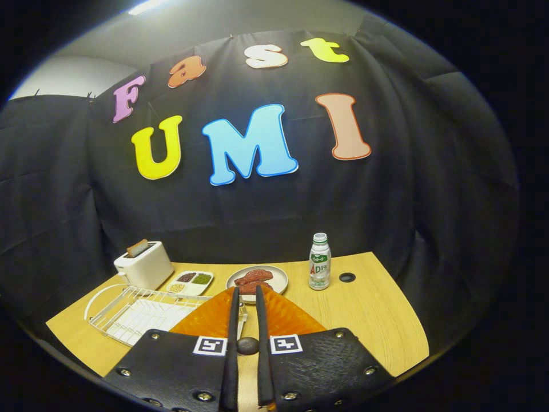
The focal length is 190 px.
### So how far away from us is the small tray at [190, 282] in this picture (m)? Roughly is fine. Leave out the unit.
0.55

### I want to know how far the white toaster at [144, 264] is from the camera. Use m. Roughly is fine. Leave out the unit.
0.49

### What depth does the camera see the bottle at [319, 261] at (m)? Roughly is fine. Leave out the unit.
0.45

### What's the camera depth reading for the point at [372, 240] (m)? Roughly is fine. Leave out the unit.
0.67

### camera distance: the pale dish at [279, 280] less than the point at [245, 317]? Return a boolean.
False

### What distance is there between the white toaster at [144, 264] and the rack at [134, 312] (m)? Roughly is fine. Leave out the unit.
0.20

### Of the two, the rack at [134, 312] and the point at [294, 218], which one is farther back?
point at [294, 218]

